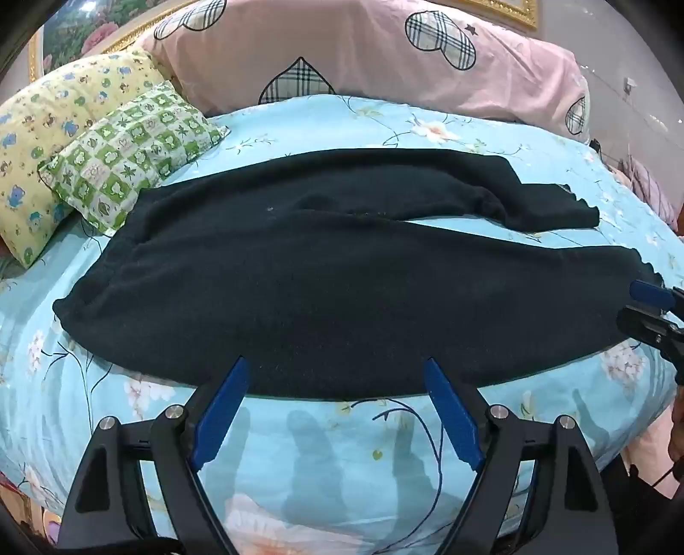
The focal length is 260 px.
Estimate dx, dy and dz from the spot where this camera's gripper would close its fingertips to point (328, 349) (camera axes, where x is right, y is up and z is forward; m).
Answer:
(-0.004, -0.003, 0.026)

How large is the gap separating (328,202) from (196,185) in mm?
172

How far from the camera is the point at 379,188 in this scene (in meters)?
0.286

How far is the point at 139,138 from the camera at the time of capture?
301mm

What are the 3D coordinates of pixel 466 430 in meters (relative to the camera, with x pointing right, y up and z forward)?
(0.042, -0.047, 0.069)

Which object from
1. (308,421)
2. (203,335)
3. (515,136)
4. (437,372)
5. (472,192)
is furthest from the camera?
(515,136)

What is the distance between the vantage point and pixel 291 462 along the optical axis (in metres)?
0.118

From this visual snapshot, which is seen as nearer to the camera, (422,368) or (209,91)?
(422,368)

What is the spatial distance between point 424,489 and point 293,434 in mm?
79

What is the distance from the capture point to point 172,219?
265 millimetres

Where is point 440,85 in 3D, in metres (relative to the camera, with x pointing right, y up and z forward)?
(0.257, 0.500, 0.472)

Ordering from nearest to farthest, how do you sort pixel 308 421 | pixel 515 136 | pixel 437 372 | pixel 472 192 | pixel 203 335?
pixel 437 372 < pixel 308 421 < pixel 203 335 < pixel 472 192 < pixel 515 136

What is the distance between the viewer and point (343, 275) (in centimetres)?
19.2

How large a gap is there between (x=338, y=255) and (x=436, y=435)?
0.145 meters

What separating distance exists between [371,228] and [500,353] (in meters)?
0.145

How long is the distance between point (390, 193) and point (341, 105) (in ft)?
1.168

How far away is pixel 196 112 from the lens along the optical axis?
403 mm

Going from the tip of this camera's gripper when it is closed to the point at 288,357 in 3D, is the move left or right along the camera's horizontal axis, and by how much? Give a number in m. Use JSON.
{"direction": "left", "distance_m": 0.028}

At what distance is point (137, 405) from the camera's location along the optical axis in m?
0.131

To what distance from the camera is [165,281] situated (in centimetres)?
19.5

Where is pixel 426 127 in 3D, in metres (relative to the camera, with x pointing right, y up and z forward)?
(0.187, 0.332, 0.454)

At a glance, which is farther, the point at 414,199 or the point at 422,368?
the point at 414,199

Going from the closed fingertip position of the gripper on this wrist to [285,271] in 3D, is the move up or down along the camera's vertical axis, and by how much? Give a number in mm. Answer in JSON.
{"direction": "up", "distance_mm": 47}

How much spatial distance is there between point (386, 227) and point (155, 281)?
8.35 inches

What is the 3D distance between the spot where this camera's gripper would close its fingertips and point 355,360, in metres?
0.026

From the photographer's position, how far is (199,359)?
0.494 feet

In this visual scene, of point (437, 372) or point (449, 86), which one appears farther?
point (449, 86)
